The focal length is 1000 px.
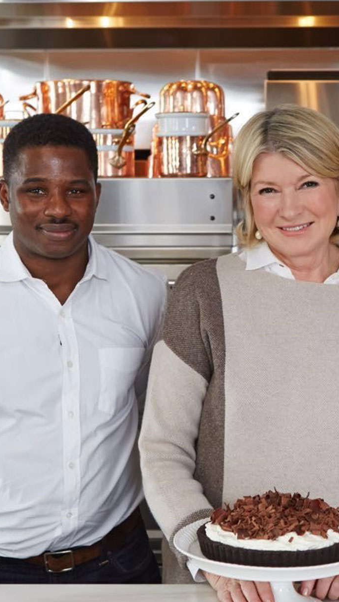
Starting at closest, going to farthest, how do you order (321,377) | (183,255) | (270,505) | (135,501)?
(270,505)
(321,377)
(135,501)
(183,255)

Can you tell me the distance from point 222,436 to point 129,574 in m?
0.36

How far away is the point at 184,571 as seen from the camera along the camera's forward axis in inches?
58.4

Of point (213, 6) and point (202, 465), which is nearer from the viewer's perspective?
point (202, 465)

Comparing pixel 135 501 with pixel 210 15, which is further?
pixel 210 15

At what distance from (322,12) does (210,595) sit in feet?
6.14

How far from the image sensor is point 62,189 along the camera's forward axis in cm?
159

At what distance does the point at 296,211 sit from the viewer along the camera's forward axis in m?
1.50

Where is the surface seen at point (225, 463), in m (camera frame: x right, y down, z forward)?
(0.08, 0.24, 1.46)

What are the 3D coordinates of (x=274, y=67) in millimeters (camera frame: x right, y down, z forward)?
(324, -720, 3075)

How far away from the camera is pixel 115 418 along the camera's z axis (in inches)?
65.2

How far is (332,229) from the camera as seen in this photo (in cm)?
154

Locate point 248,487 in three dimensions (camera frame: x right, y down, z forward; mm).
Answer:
(115, 273, 1452)

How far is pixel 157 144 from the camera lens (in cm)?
271

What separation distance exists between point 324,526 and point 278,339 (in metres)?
0.39

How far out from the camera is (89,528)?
64.3 inches

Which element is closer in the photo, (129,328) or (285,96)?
(129,328)

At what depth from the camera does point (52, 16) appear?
9.00 ft

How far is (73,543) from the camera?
1.63 meters

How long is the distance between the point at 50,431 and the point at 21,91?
1.76 metres

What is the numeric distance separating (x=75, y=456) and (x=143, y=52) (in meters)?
1.80

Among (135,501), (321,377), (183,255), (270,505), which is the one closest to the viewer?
(270,505)

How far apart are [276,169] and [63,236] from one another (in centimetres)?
35
